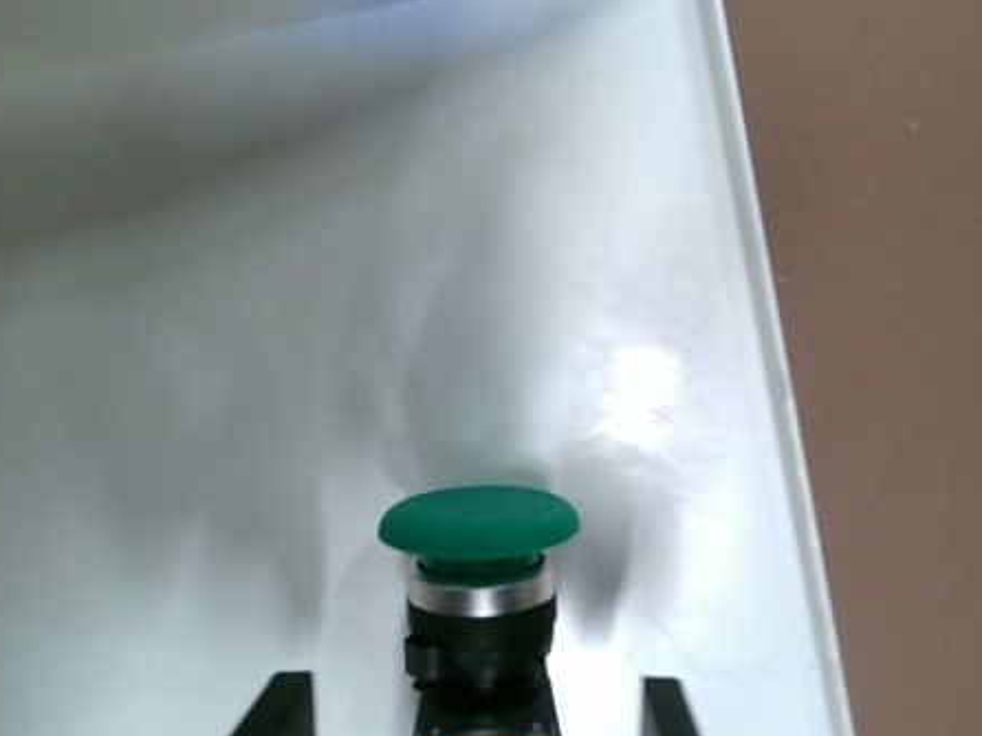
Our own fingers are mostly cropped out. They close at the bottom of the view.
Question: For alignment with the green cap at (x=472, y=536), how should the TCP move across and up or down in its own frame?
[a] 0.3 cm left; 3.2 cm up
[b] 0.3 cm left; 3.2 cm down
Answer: [a]

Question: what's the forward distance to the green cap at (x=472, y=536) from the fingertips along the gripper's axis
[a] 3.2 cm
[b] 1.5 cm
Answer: [b]

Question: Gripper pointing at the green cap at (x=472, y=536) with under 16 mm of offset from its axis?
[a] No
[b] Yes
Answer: [a]

